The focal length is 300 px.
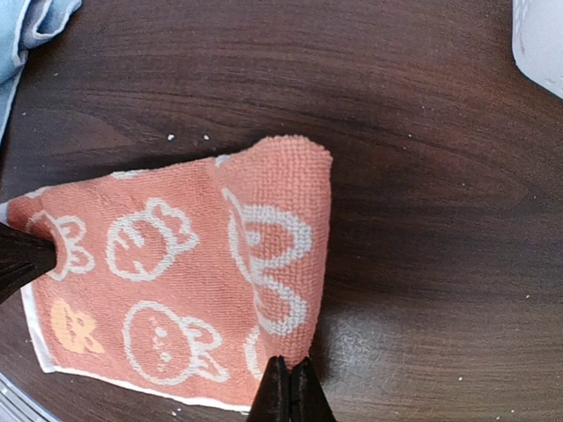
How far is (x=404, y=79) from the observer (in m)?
0.131

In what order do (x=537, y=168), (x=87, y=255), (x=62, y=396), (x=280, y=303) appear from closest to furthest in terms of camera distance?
(x=280, y=303) < (x=537, y=168) < (x=87, y=255) < (x=62, y=396)

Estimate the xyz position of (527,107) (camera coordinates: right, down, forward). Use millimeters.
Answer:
(133, -56, 120)

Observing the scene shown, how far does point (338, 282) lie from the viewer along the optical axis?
5.52 inches

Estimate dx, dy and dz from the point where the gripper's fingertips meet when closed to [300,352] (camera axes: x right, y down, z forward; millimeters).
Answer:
(3, -10, -7)

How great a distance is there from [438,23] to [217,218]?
0.509 ft

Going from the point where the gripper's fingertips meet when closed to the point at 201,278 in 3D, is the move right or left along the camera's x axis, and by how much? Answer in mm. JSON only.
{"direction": "left", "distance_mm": 41}

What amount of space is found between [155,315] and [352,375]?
0.110 metres

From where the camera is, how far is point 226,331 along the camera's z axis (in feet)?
0.438

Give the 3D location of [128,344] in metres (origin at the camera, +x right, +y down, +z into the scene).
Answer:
(-0.091, 0.078, 0.144)

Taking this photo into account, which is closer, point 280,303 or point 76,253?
point 280,303

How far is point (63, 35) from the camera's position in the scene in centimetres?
16.3

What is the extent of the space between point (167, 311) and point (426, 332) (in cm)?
13.4

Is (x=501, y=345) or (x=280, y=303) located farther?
(x=501, y=345)

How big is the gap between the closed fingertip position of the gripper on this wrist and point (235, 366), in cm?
5.4

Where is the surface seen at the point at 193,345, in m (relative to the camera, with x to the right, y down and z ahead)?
(-0.047, 0.070, 0.137)

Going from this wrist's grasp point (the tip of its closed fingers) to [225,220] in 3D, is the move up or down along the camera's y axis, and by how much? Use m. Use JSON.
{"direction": "up", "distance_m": 0.050}

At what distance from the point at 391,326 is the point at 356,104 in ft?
0.367

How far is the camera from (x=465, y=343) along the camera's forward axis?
13.1 cm

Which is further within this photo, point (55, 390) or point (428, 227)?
point (55, 390)

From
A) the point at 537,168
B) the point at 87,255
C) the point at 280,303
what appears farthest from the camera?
the point at 87,255

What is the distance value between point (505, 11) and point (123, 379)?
1.074ft

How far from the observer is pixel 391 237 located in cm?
13.6

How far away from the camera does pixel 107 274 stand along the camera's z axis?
0.144m

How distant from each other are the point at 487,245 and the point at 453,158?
48 mm

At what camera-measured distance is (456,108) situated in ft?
0.419

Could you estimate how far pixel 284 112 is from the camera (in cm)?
14.1
